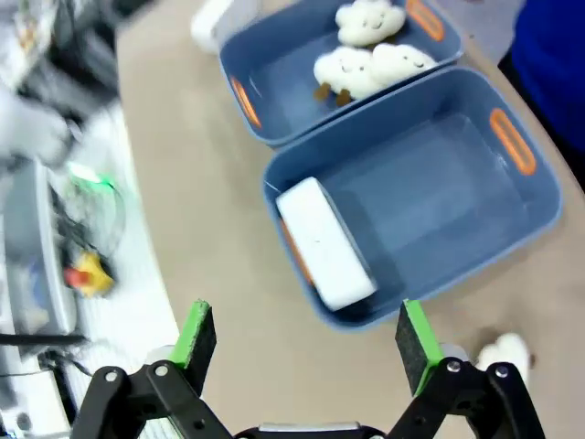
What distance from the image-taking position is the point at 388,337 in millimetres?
362

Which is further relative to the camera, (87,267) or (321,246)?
(87,267)

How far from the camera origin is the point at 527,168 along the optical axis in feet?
0.953

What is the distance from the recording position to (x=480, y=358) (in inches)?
11.68

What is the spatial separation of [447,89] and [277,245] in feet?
0.948

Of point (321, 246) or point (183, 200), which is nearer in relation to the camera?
point (321, 246)

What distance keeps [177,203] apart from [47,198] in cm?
61.0

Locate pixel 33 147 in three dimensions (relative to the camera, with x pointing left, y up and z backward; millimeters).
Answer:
(686, 206, -666)

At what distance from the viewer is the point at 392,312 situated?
28.6cm

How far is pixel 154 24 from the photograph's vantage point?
25.30 inches

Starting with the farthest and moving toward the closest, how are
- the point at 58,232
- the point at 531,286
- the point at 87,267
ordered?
1. the point at 58,232
2. the point at 87,267
3. the point at 531,286

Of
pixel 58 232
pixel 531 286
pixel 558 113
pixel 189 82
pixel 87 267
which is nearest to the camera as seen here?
pixel 531 286

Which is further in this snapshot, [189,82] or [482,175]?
[189,82]

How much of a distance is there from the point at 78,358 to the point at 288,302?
26.72 inches

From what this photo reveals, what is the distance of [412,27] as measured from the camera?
0.394 m

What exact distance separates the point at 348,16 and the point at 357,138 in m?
0.194

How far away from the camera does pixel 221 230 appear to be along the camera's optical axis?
0.462 metres

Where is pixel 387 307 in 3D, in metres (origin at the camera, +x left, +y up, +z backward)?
(-0.106, -0.093, -0.358)

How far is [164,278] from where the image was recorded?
0.477 m

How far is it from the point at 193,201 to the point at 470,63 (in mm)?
464

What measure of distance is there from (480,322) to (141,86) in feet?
2.349

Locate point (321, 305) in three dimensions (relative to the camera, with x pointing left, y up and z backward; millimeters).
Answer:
(-27, -77, -314)

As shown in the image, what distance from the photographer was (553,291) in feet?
0.999
